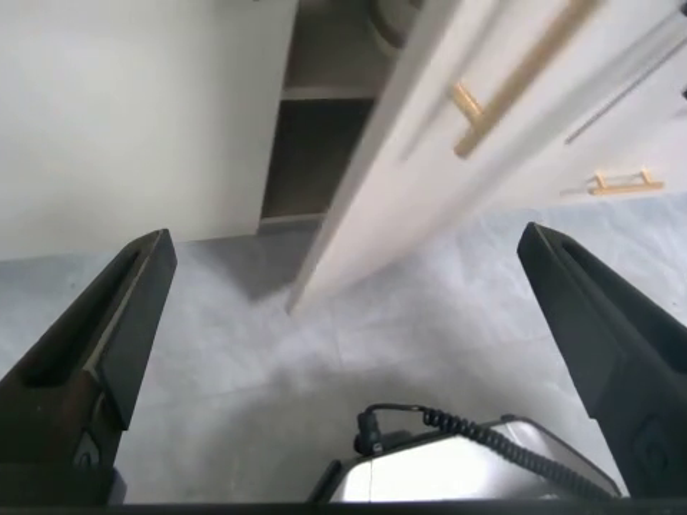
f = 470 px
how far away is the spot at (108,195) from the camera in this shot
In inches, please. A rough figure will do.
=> 21 inches
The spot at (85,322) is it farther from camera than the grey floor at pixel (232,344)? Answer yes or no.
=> no
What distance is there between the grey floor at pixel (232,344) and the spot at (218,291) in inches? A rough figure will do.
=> 3 inches
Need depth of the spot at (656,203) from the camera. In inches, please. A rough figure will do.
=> 42 inches
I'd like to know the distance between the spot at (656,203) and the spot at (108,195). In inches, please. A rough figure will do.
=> 43 inches
